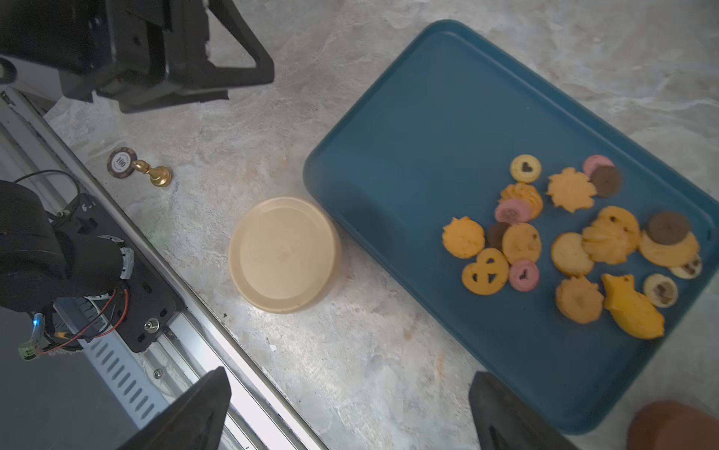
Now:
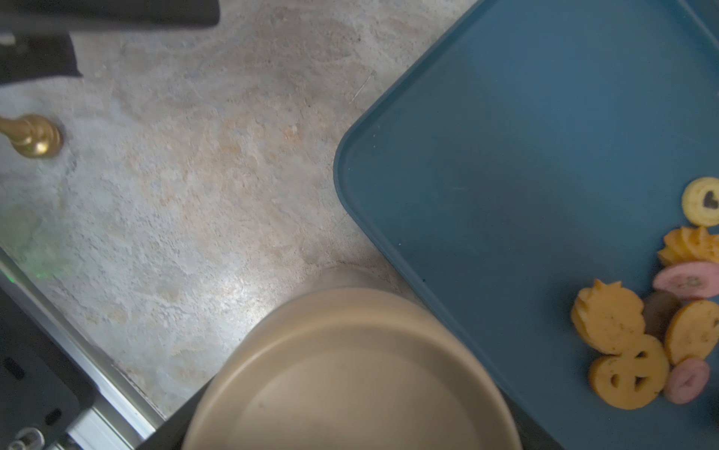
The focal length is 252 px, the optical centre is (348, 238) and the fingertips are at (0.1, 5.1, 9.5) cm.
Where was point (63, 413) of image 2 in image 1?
[167, 311]
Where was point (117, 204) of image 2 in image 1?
[196, 205]
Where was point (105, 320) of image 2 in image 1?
[188, 266]
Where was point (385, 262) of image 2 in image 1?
[336, 224]
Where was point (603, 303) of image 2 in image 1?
[456, 229]
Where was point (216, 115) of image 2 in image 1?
[245, 156]
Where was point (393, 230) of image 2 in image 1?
[338, 204]
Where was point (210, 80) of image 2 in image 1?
[242, 139]
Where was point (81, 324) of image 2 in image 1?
[177, 268]
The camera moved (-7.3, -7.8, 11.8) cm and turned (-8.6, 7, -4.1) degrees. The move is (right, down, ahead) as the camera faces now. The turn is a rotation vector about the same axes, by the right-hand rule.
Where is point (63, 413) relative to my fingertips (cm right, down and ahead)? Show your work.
In image 1: (167, 311)
Lens distortion: small
With the camera's turn undone = (167, 311) rotated by (8.6, -7, 4.1) degrees = (118, 262)
Shift in y = 262 − 413 = -151 px
Pixels from centre = 262 − 238 = 24 px
Depth = (focal length × move down − pixels from centre × move ahead) ÷ shift = (252 × (-7.8) − 24 × 11.8) ÷ (-151) = (-1965.6 − 283.2) ÷ (-151) = -2248.8 ÷ (-151) = 14.9 cm
Right of the camera ≈ -16.9 cm
Down from the camera ≈ 9.6 cm
From the fingertips = (right, down, depth) − fingertips = (-16.9, 9.6, 14.9) − (0.1, 5.1, 9.5) = (-17.0, 4.5, 5.4) cm
Between the fingers? no
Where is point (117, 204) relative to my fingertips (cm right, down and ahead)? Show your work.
In image 1: (196, 205)
Lens distortion: small
With the camera's turn undone = (196, 205) rotated by (8.6, -7, 4.1) degrees = (148, 147)
Shift in y = 147 − 204 = -57 px
Pixels from centre = 147 − 238 = -91 px
Depth = (focal length × move down − pixels from centre × move ahead) ÷ shift = (252 × (-7.8) − (-91) × 11.8) ÷ (-57) = (-1965.6 − (-1073.8)) ÷ (-57) = -891.8 ÷ (-57) = 15.6 cm
Right of the camera = (x − centre x) × depth ÷ focal length = (117 − 348) × 15.6 ÷ 252 = -14.3 cm
Down from the camera = (y − centre y) × depth ÷ focal length = (204 − 238) × 15.6 ÷ 252 = -2.1 cm
From the fingertips = (right, down, depth) − fingertips = (-14.3, -2.1, 15.6) − (0.1, 5.1, 9.5) = (-14.4, -7.2, 6.1) cm
Between the fingers? no
